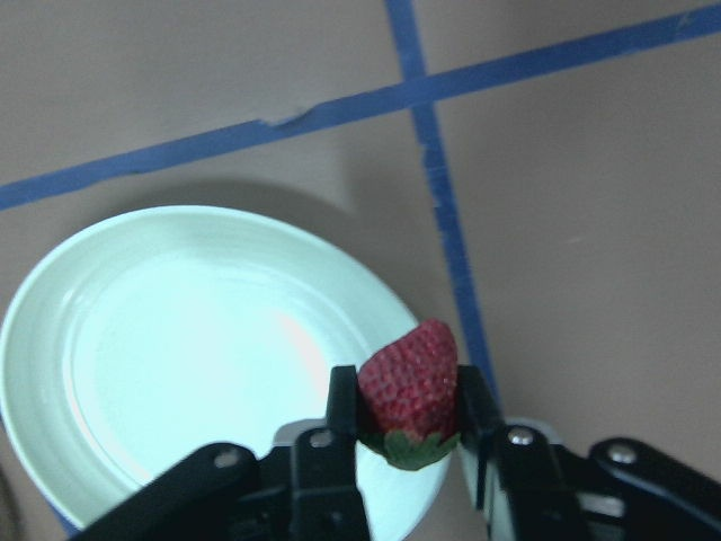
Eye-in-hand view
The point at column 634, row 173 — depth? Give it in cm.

About 21.4 cm.

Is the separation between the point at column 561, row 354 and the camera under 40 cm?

Yes.

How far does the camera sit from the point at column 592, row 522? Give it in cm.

About 10.0 cm.

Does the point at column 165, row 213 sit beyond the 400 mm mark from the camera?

No.

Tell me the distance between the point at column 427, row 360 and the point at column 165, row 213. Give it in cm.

About 12.7 cm.

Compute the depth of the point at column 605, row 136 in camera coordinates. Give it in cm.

About 20.9 cm.

